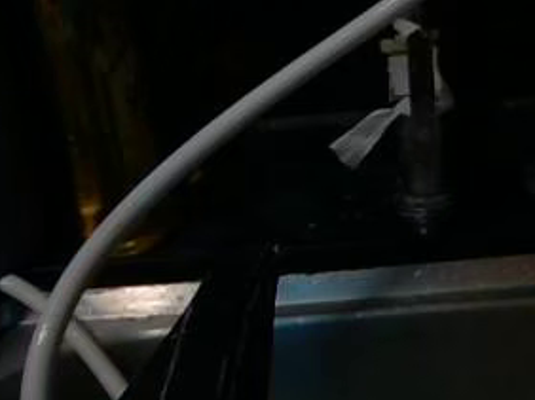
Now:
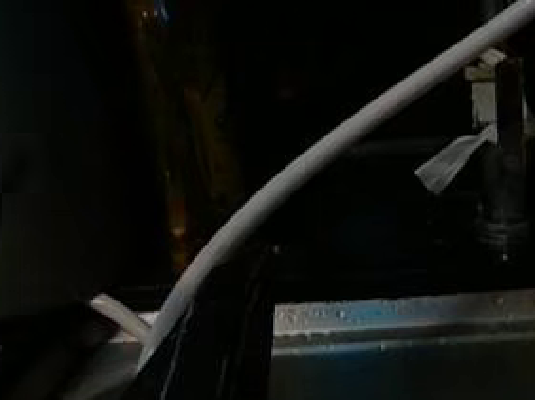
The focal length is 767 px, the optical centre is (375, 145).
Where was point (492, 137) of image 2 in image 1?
[406, 110]
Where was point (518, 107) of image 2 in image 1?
[430, 79]
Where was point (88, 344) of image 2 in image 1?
out of view
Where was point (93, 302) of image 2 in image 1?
[0, 283]
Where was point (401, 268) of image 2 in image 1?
[319, 243]
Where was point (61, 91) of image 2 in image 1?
out of view
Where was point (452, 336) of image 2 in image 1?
[368, 310]
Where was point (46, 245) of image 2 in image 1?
out of view
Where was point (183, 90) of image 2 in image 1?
[89, 63]
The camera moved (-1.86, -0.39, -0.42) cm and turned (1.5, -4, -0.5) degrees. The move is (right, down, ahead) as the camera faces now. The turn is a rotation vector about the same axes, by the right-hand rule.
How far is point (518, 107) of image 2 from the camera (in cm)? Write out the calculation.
In image 1: (430, 79)
Lens distortion: small
With the camera's turn undone = (430, 79) rotated by (-1.5, 4, 0.5) degrees = (485, 99)
Shift in x = 485 - 518 = -33 px
Pixels from centre = 485 - 375 = 110 px
Depth = (focal length · move right - pixels from centre · move ahead) / shift = (767 · (-1.86) - 110 · (-0.42)) / (-33) = (-1426.62 - (-46.2)) / (-33) = -1380.42 / (-33) = 41.8 cm
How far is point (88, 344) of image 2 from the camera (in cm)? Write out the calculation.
In image 1: out of view, so can't triangulate
Estimated depth ≈ 45.6 cm
